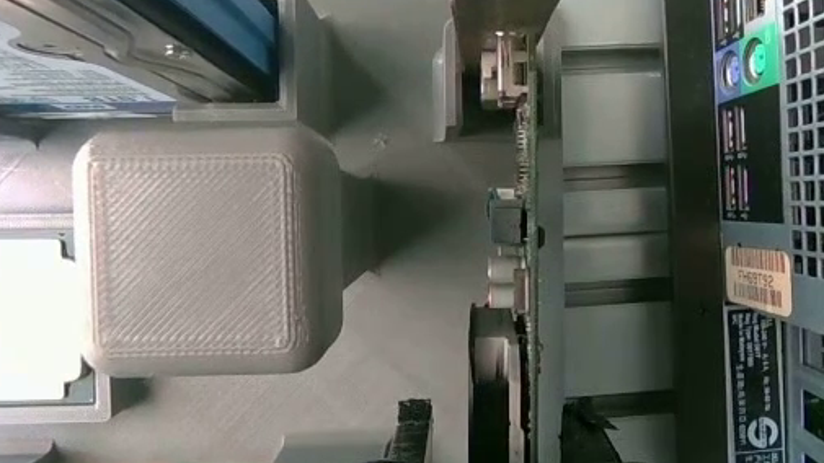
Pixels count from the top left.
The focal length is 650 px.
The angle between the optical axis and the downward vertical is 1 degree.
